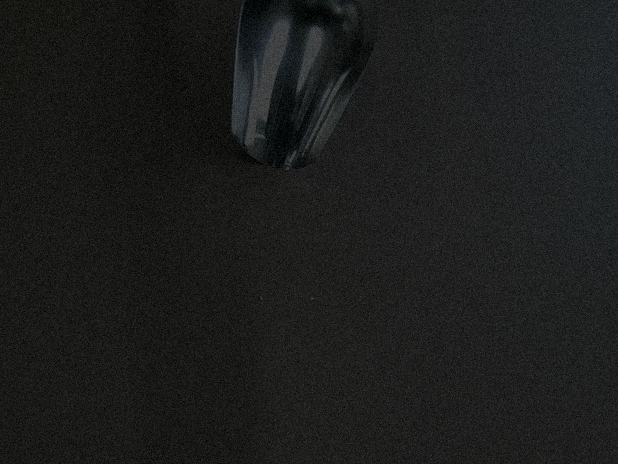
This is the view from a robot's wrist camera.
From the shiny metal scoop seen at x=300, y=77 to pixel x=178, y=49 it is 11cm.
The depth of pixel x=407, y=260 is 35cm.
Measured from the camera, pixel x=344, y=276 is 35cm away.
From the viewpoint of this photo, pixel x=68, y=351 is 35cm away.
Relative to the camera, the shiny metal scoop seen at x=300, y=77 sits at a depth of 32cm.
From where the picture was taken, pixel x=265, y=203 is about 35cm away.
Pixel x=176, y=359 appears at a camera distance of 35cm.
